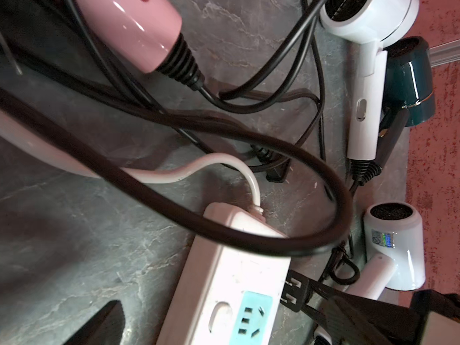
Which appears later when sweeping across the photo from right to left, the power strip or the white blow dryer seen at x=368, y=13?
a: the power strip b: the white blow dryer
a
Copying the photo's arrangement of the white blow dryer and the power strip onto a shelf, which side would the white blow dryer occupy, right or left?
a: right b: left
a
